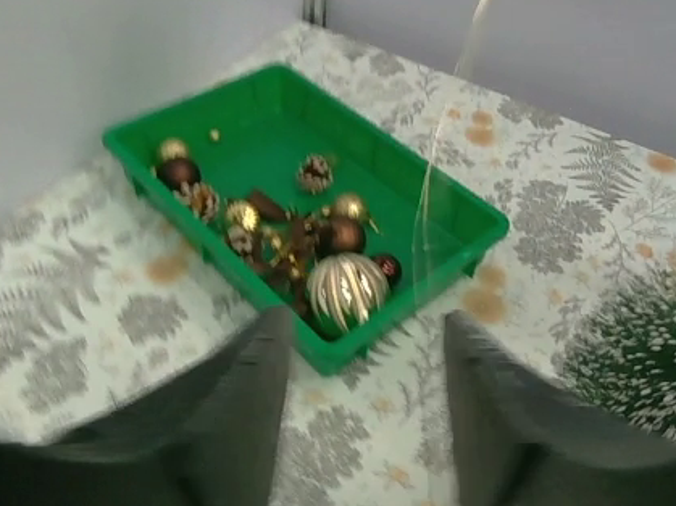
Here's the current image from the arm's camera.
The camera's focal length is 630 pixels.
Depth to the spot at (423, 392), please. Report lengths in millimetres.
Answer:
551 millimeters.
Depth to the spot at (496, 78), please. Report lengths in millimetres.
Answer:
910 millimeters.
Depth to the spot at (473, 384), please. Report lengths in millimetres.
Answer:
99 millimeters.
